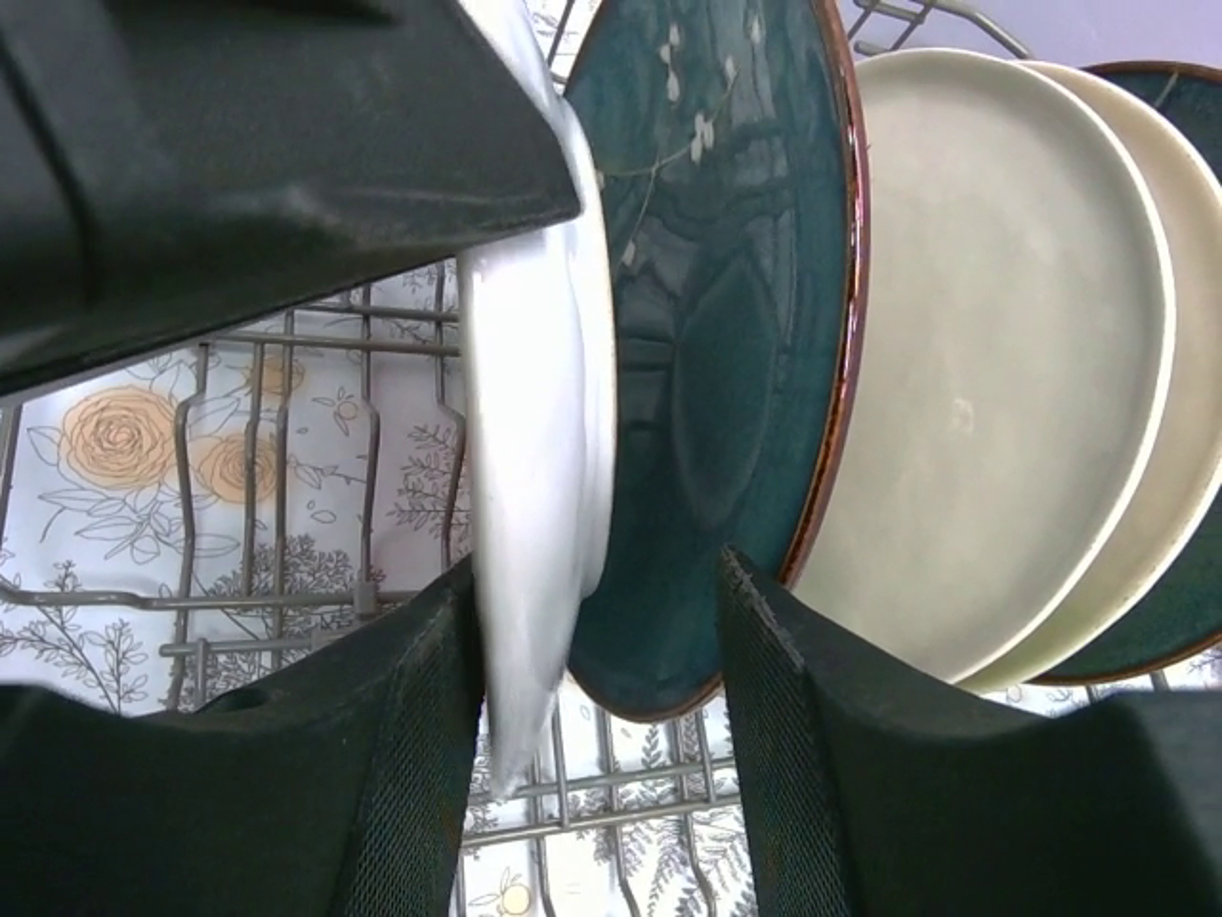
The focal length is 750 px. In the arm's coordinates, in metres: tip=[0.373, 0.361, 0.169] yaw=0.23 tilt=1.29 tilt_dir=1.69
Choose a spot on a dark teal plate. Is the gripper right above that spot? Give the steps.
Dark teal plate: at (707, 396)
Spot straight below the gripper: (478, 664)
Gap right in the picture ≈ 0.024 m
Gap up in the picture ≈ 0.042 m
Picture right, in the arm's axes = (cos(yaw), sin(yaw)) = (cos(0.23), sin(0.23)) = (0.974, 0.228)
Picture up, in the arm's axes = (-sin(yaw), cos(yaw)) = (-0.228, 0.974)
Move = gap right × picture right + gap up × picture up = 0.024 × (0.974, 0.228) + 0.042 × (-0.228, 0.974) = (0.014, 0.046) m
Goal = tip + move = (0.373, 0.361) + (0.014, 0.046) = (0.387, 0.407) m
Distance to move = √(0.014² + 0.046²) = 0.048 m
Lined up (within 0.02 m)? 0.048 ≥ 0.02, so no
